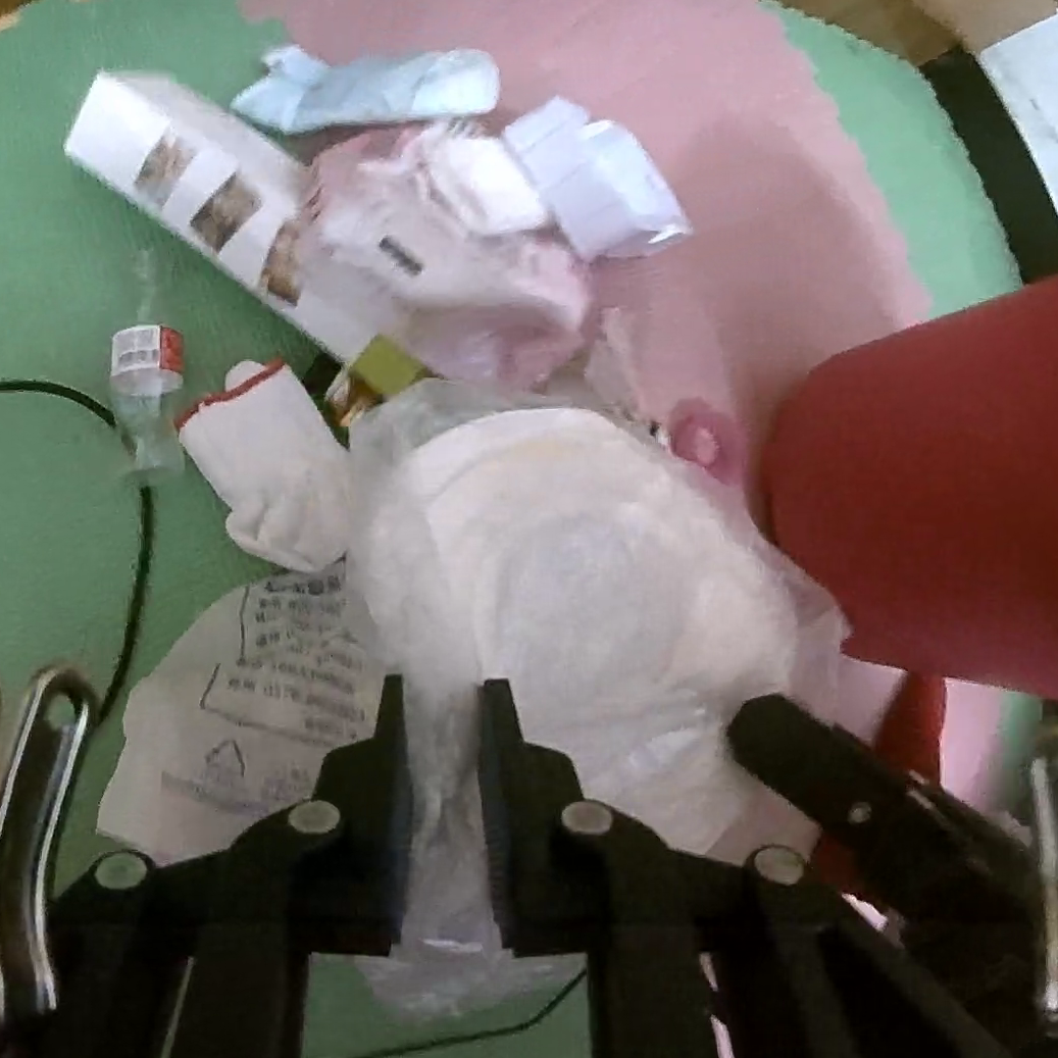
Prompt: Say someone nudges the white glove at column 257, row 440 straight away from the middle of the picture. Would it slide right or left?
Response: Left.

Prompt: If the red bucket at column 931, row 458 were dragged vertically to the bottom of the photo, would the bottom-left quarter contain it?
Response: No.

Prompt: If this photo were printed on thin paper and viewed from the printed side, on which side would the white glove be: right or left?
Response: Left.

